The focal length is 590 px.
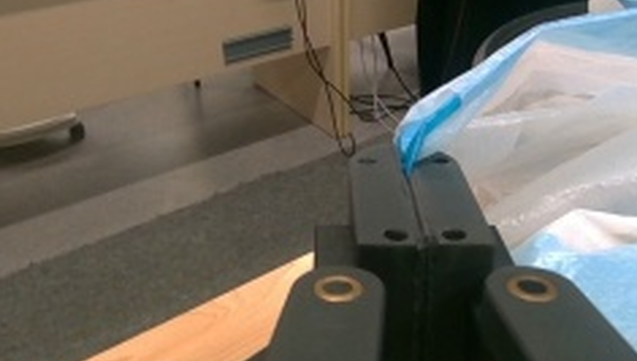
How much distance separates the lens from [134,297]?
1336 mm

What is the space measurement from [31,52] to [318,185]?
2.618ft

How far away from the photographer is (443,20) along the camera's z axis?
1.556m

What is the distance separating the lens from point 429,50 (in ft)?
5.302

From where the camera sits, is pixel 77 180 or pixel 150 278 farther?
pixel 77 180

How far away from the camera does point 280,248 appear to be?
1464mm

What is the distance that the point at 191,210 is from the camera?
1604 mm

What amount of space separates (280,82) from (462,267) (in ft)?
6.894

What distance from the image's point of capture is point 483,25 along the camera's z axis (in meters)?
1.533

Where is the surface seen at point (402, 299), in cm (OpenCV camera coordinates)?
(1.2, 1.6, 8.2)

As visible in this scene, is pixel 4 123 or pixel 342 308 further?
pixel 4 123

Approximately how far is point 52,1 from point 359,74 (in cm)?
128.1

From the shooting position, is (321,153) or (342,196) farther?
(321,153)

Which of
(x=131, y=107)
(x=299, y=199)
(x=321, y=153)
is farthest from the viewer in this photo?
(x=131, y=107)

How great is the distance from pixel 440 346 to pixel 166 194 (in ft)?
5.413

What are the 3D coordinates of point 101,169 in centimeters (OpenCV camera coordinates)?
(-64.9, -3.4, 179.1)

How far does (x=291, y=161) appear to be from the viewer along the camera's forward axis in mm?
1806

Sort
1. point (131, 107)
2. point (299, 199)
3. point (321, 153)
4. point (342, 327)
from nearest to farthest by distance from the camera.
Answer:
point (342, 327) < point (299, 199) < point (321, 153) < point (131, 107)

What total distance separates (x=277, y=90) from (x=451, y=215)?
2.122 metres

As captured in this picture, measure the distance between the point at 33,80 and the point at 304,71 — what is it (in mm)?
880

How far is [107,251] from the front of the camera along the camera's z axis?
1.470 m

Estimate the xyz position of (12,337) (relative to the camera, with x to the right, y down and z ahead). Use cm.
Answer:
(-63.3, 32.5, 124.9)

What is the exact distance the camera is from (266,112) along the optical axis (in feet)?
6.864
